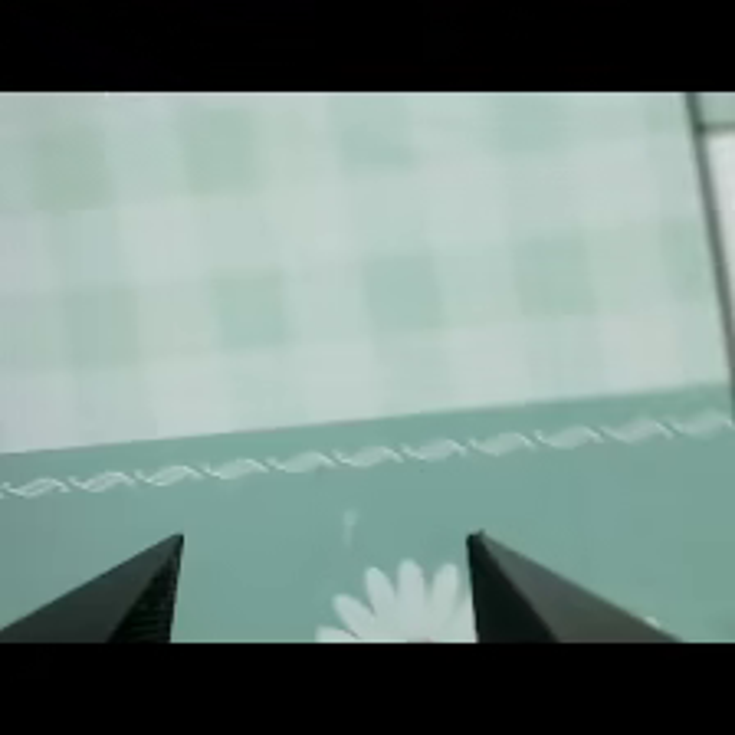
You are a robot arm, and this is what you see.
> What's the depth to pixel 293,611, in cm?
Roughly 40.4 centimeters.
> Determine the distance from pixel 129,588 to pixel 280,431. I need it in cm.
~25.2 centimeters
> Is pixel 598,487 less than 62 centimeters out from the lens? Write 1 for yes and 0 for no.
1
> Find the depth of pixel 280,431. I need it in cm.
About 40.6 centimeters from the camera.
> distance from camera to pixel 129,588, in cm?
Looks like 15.6 centimeters.
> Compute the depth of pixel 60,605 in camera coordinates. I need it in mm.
About 147 millimeters from the camera.
